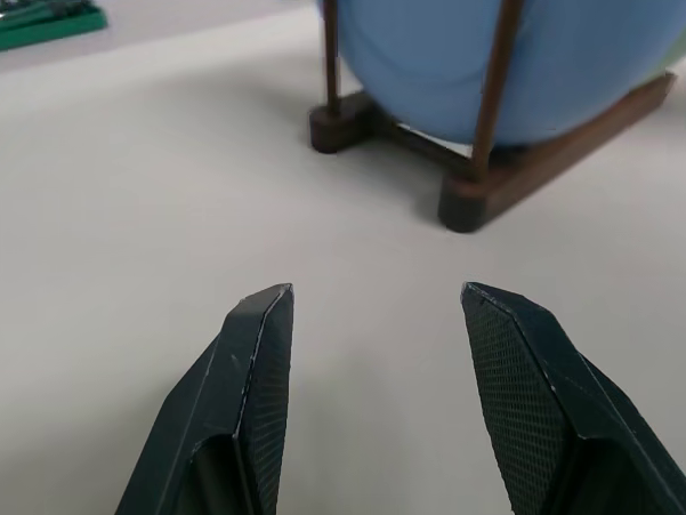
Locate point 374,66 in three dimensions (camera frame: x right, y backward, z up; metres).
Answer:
(0.015, -0.216, 0.091)

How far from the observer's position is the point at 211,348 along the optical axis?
7.2 centimetres

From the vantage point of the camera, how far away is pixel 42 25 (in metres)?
0.419

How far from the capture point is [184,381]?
6.7 centimetres

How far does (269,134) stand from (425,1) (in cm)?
12.0

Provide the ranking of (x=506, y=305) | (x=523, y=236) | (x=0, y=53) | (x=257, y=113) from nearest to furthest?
(x=506, y=305) → (x=523, y=236) → (x=257, y=113) → (x=0, y=53)

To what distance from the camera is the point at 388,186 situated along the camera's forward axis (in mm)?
225

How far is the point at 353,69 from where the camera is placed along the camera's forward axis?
0.231 meters

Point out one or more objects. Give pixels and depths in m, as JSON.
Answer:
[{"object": "blue plate", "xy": [548, 70], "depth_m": 0.163}]

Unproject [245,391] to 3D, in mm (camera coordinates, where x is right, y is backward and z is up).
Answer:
(-14, -64, -19)

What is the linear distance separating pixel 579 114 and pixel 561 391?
15.7 cm

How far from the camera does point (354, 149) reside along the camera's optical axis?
254mm

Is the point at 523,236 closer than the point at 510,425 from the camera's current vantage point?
No

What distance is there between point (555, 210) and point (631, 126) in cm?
11.0

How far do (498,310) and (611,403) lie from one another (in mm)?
25

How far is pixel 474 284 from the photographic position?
100mm

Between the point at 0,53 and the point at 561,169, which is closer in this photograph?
the point at 561,169

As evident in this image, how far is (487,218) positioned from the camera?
0.200 metres
